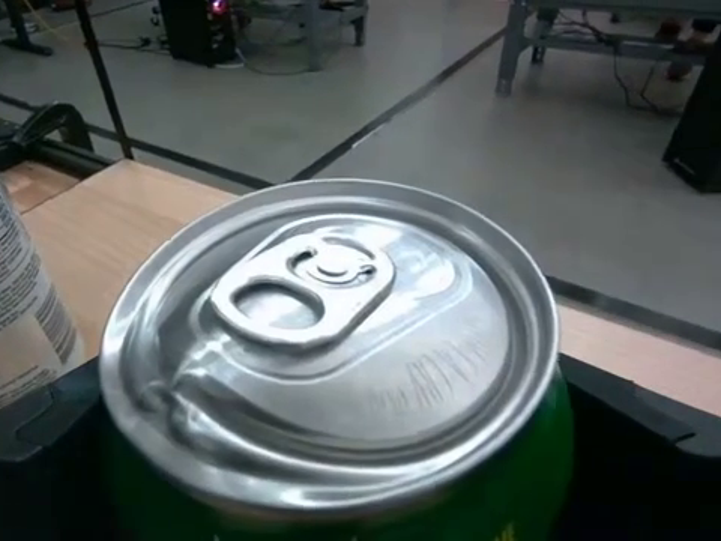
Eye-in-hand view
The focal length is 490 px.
Query: depth from camera for the green Sprite can
(a) 2.7 cm
(b) 5.9 cm
(c) 28.4 cm
(d) 12.9 cm
Result: (b) 5.9 cm
